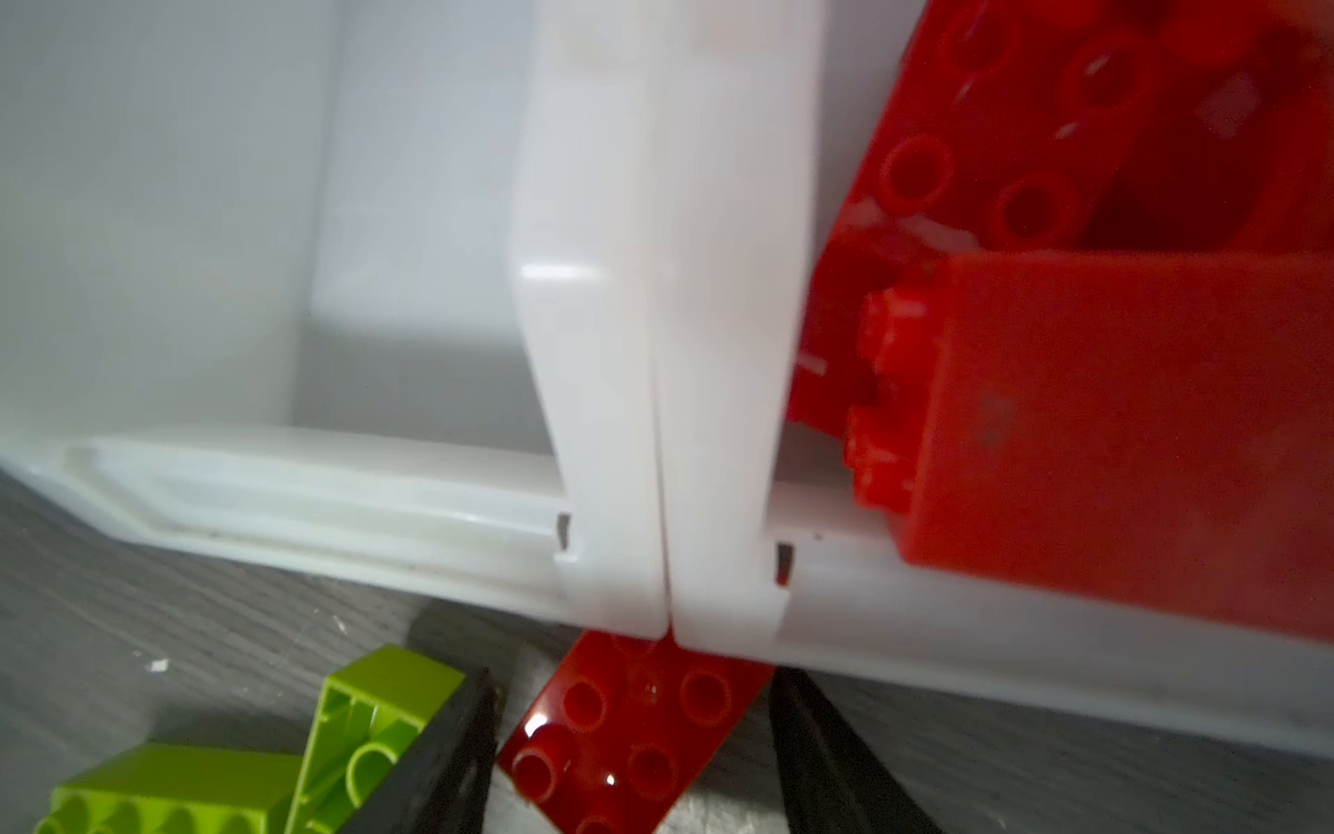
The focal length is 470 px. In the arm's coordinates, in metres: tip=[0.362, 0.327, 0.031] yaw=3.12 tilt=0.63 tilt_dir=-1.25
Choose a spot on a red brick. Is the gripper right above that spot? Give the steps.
Red brick: at (620, 751)
Spot straight below the gripper: (634, 687)
Gap right in the image ≈ -0.001 m
Gap up in the image ≈ -0.008 m
Image right, in the arm's axes = (cos(yaw), sin(yaw)) = (cos(3.12), sin(3.12)) = (-1.000, 0.022)
Image up, in the arm's axes = (-sin(yaw), cos(yaw)) = (-0.022, -1.000)
Move = gap right · image right + gap up · image up = -0.001 · (-1.000, 0.022) + (-0.008) · (-0.022, -1.000) = (0.001, 0.008) m
Goal = tip + move = (0.362, 0.327) + (0.001, 0.008) = (0.363, 0.335) m
Length of the move = √(0.001² + 0.008²) = 0.008 m
Lined up (within 0.02 m)? 0.008 < 0.02, so yes
